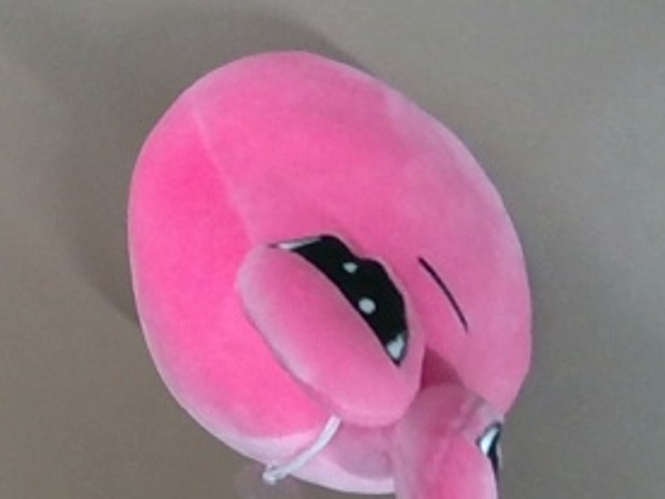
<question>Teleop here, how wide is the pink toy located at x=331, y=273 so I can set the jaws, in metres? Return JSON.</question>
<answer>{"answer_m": 0.176}</answer>
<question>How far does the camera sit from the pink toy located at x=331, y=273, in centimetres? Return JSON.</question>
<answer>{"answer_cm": 26.4}</answer>
